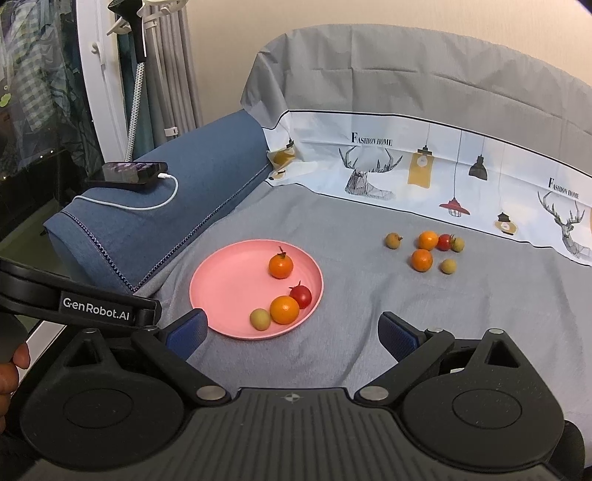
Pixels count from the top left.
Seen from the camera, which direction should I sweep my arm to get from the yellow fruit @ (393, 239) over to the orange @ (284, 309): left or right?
Left
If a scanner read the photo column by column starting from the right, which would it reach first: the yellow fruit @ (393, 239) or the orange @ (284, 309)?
The yellow fruit
